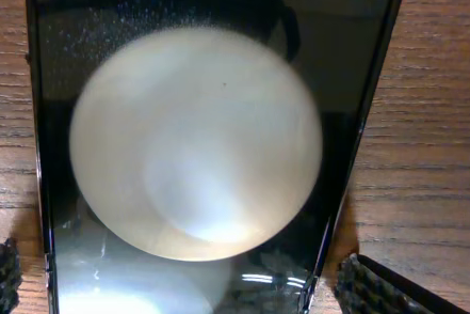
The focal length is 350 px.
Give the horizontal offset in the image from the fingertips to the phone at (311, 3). right 2.7 cm
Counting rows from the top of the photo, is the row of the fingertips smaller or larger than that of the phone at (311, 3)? larger
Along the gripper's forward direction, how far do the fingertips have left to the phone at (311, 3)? 0.7 cm
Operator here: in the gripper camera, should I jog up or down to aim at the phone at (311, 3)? up
